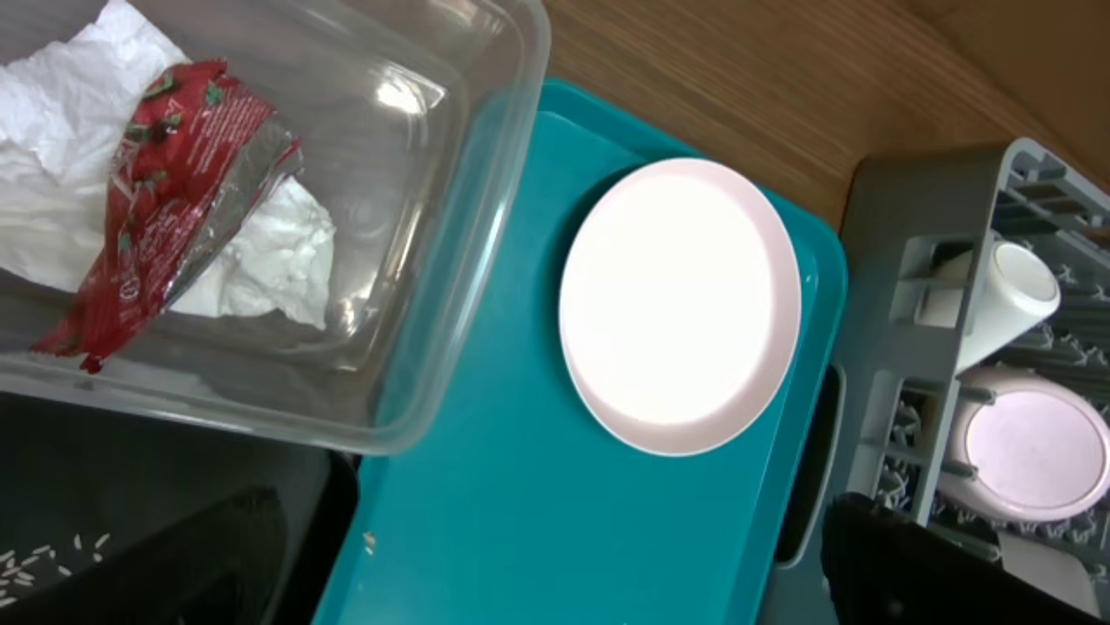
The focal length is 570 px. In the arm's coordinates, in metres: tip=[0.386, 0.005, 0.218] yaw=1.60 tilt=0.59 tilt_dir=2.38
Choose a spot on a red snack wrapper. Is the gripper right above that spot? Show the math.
Red snack wrapper: at (205, 153)
Where the gripper would land: (409, 385)
Offset right in the picture: about -0.068 m
Offset up in the picture: about 0.087 m
Picture right, in the arm's axes = (cos(yaw), sin(yaw)) = (cos(1.60), sin(1.60)) = (-0.029, 1.000)
Picture up, in the arm's axes = (-sin(yaw), cos(yaw)) = (-1.000, -0.029)
Move = offset right * picture right + offset up * picture up = -0.068 * (-0.029, 1.000) + 0.087 * (-1.000, -0.029) = (-0.085, -0.071) m
Target = tip + move = (0.386, 0.005) + (-0.085, -0.071) = (0.301, -0.066) m
Length of the move = sqrt((-0.085)^2 + (-0.071)^2) = 0.111 m
Lined up (within 0.02 m)? 0.111 >= 0.02, so no
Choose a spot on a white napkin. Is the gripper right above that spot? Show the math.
White napkin: at (71, 89)
Where the gripper would land: (409, 385)
Offset right in the picture: about -0.116 m
Offset up in the picture: about 0.112 m
Picture right, in the arm's axes = (cos(yaw), sin(yaw)) = (cos(1.60), sin(1.60)) = (-0.029, 1.000)
Picture up, in the arm's axes = (-sin(yaw), cos(yaw)) = (-1.000, -0.029)
Move = offset right * picture right + offset up * picture up = -0.116 * (-0.029, 1.000) + 0.112 * (-1.000, -0.029) = (-0.109, -0.119) m
Target = tip + move = (0.386, 0.005) + (-0.109, -0.119) = (0.277, -0.114) m
Length of the move = sqrt((-0.109)^2 + (-0.119)^2) = 0.161 m
Lined up (within 0.02 m)? 0.161 >= 0.02, so no
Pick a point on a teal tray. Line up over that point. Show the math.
Teal tray: at (541, 526)
Where the gripper would land: (409, 385)
Offset right in the picture: about 0.098 m
Offset up in the picture: about -0.112 m
Picture right, in the arm's axes = (cos(yaw), sin(yaw)) = (cos(1.60), sin(1.60)) = (-0.029, 1.000)
Picture up, in the arm's axes = (-sin(yaw), cos(yaw)) = (-1.000, -0.029)
Move = offset right * picture right + offset up * picture up = 0.098 * (-0.029, 1.000) + (-0.112) * (-1.000, -0.029) = (0.109, 0.101) m
Target = tip + move = (0.386, 0.005) + (0.109, 0.101) = (0.495, 0.106) m
Length of the move = sqrt(0.109^2 + 0.101^2) = 0.149 m
Lined up before moving (within 0.02 m)? 0.149 >= 0.02, so no
